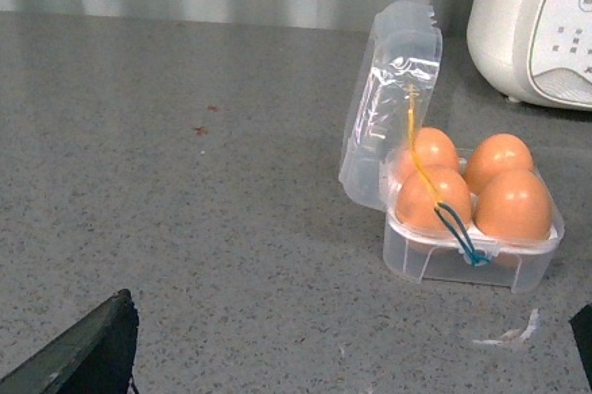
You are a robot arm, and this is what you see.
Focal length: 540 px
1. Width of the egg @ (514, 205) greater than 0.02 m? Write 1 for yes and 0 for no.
1
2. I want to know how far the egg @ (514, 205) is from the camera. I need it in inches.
11.5 in
